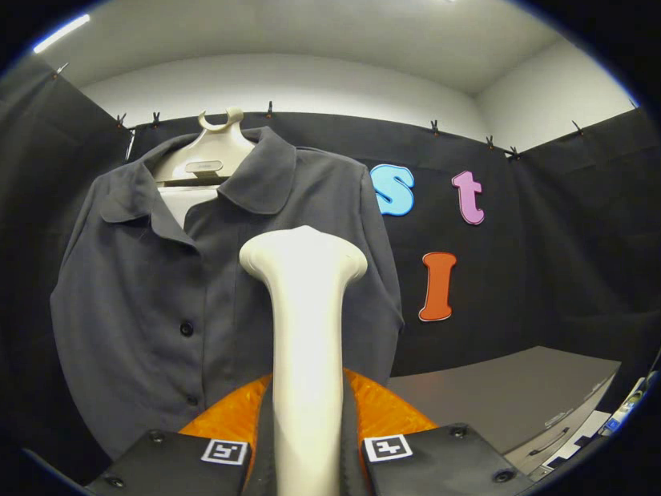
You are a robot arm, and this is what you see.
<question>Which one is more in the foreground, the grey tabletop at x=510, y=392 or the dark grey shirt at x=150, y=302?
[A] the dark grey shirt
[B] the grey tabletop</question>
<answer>A</answer>
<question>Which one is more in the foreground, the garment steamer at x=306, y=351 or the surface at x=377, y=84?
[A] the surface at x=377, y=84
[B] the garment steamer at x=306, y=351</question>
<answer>B</answer>
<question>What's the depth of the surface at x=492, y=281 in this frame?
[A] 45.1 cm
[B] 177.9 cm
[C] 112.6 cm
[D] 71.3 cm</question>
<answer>C</answer>
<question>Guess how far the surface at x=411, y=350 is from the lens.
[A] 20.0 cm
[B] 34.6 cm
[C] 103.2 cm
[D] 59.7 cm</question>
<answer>C</answer>
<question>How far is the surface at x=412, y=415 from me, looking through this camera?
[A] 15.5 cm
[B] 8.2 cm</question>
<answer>B</answer>
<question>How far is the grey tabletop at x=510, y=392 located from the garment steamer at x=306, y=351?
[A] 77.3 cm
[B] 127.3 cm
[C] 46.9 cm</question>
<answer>C</answer>
